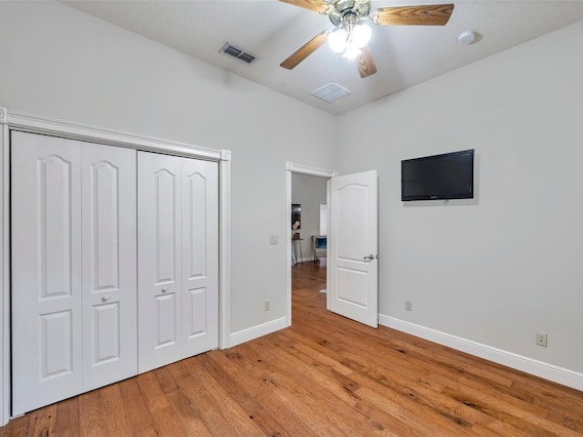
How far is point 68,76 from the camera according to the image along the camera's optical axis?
86.8 inches

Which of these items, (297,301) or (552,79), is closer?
(552,79)

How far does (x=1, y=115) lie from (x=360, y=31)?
2.46m

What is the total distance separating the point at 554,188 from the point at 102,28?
411 centimetres

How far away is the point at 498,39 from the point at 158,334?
13.6 feet

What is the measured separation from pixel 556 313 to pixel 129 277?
377 cm

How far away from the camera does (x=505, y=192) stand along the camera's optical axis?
8.52ft

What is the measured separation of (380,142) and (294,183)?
5629mm

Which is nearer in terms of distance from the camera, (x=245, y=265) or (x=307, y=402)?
(x=307, y=402)

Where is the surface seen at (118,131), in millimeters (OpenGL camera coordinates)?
(-1453, 732, -2379)

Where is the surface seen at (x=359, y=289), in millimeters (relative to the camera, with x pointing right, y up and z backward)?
(942, -975, -3715)

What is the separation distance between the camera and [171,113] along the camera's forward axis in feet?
8.85

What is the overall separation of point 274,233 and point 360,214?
1.21 m

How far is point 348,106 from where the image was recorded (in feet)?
12.8

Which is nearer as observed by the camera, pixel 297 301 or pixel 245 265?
pixel 245 265

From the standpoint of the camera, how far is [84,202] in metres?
2.27

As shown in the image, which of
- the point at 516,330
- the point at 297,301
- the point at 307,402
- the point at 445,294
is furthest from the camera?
the point at 297,301

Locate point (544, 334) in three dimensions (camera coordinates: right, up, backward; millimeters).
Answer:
(2275, -1046, -2373)

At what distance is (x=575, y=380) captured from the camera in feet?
7.23

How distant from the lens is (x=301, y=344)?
3.10 meters

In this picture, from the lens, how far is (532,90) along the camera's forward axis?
8.00 feet

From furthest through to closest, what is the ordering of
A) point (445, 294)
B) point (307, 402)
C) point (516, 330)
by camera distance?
point (445, 294) → point (516, 330) → point (307, 402)

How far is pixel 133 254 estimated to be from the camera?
2.49 metres
